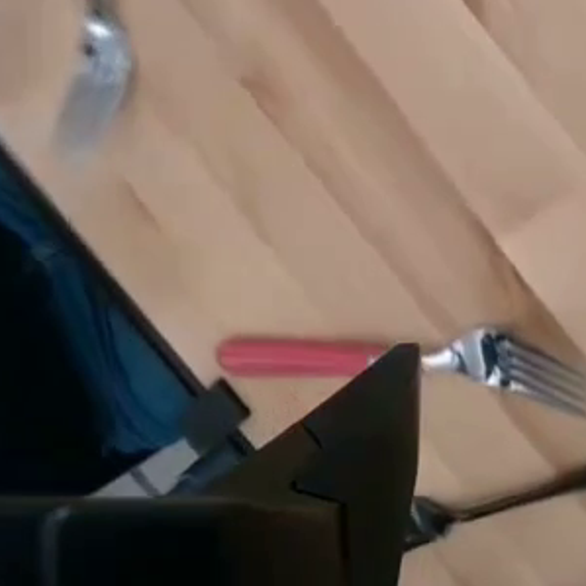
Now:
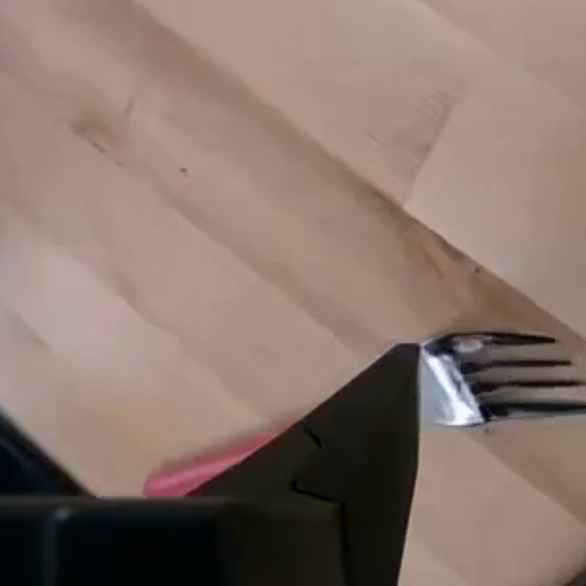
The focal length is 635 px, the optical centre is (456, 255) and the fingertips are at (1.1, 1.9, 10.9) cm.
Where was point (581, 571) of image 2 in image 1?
[539, 487]
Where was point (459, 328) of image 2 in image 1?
[507, 329]
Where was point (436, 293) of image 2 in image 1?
[498, 302]
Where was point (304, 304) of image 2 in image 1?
[398, 274]
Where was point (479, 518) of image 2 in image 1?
[479, 441]
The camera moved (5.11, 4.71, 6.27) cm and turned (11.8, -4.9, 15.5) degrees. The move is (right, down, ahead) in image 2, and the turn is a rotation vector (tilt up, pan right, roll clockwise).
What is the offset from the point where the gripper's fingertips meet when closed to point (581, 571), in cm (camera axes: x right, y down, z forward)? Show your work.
In image 1: (539, 487)
Lens distortion: small
With the camera's turn undone = (539, 487) rotated by (-11.8, 4.9, -15.5) degrees = (692, 611)
Shift in x = 692 - 581 = 111 px
Pixels from centre = 692 - 456 = 236 px
Depth = (focal length * move right - pixels from centre * move ahead) / shift = (635 * 5.11 - 236 * 6.27) / 111 = (3244.85 - 1479.72) / 111 = 1765.13 / 111 = 15.9 cm
Right of the camera = (x - centre x) * depth / focal length = (581 - 456) * 15.9 / 635 = 3.1 cm
Down from the camera = (y - centre y) * depth / focal length = (571 - 255) * 15.9 / 635 = 7.9 cm
From the fingertips = (right, down, depth) - fingertips = (3.1, 7.9, 15.9) - (1.1, 1.9, 10.9) = (2.0, 6.0, 5.0) cm
Between the fingers? no
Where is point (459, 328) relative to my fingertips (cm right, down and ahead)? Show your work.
In image 1: (507, 329)
Lens distortion: small
With the camera's turn undone = (507, 329) rotated by (-11.8, 4.9, -15.5) degrees = (603, 442)
Shift in x = 603 - 459 = 144 px
Pixels from centre = 603 - 456 = 147 px
Depth = (focal length * move right - pixels from centre * move ahead) / shift = (635 * 5.11 - 147 * 6.27) / 144 = (3244.85 - 921.69) / 144 = 2323.16 / 144 = 16.1 cm
Right of the camera = (x - centre x) * depth / focal length = (459 - 456) * 16.1 / 635 = 0.1 cm
Down from the camera = (y - centre y) * depth / focal length = (328 - 255) * 16.1 / 635 = 1.9 cm
From the fingertips = (right, down, depth) - fingertips = (0.1, 1.9, 16.1) - (1.1, 1.9, 10.9) = (-1.0, 0.0, 5.2) cm
Between the fingers? no
